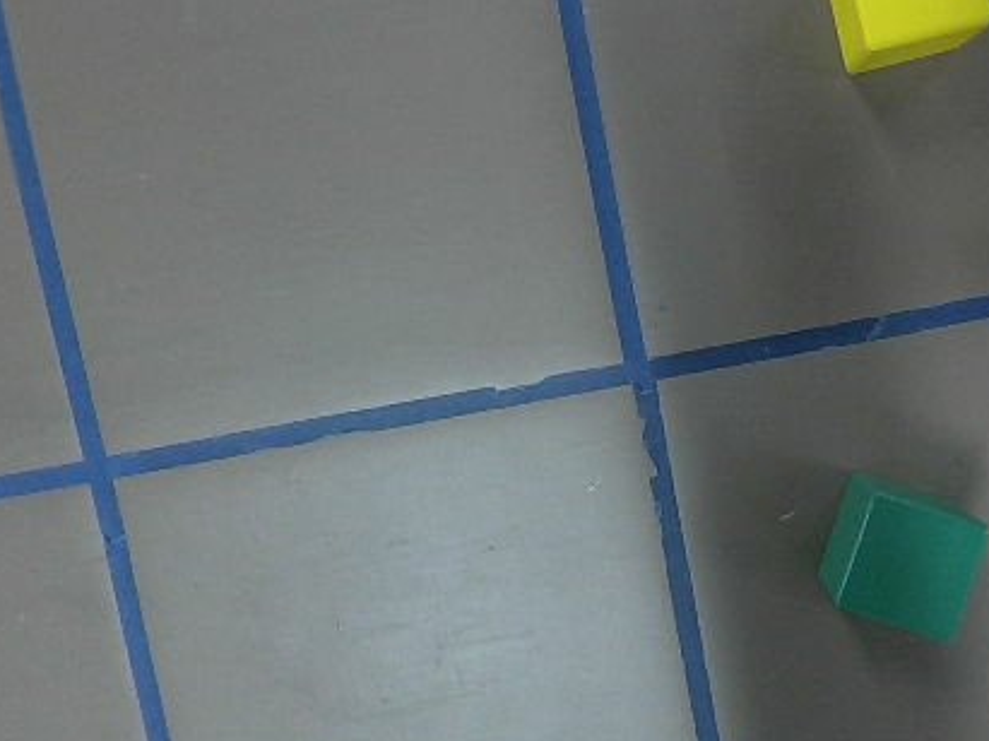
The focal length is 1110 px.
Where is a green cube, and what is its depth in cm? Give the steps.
Location: (905, 554)
Edges: (881, 622), (923, 496)
Apparent span = sqrt((923 - 881)^2 + (622 - 496)^2) = 133 px
Actual span: about 5.2 cm
Depth = focal length * actual span / apparent span = 1110 * 5.2 / 133 = 43.4 cm
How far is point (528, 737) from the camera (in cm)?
49.5
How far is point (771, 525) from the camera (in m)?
0.487
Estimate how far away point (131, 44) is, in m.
0.468
